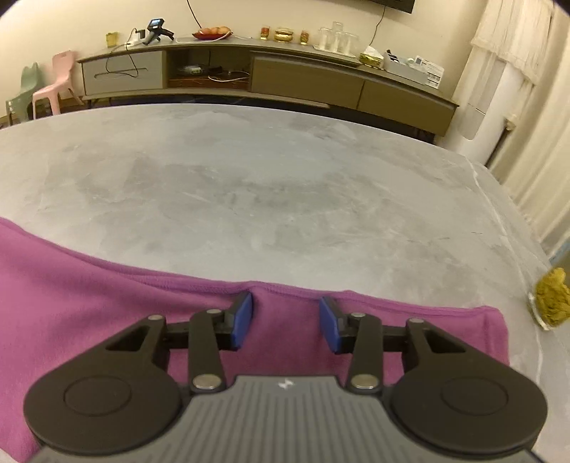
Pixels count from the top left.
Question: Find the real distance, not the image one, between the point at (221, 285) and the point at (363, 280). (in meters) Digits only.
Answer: 0.100

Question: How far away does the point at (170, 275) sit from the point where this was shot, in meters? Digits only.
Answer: 0.161

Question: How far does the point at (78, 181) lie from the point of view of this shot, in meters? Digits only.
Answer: 0.213

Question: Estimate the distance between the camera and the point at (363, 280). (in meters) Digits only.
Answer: 0.187

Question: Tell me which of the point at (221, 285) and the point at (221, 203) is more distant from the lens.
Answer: point at (221, 203)

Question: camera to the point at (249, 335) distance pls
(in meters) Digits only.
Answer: 0.132

